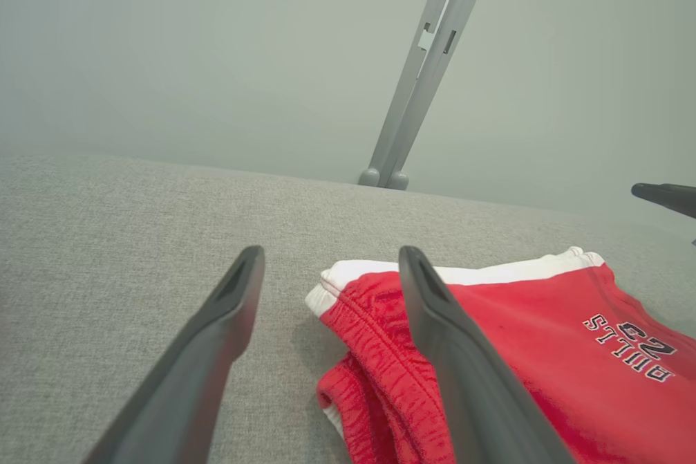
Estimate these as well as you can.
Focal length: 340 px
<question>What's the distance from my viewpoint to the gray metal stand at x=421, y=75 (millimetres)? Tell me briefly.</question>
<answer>571 millimeters from the camera.</answer>
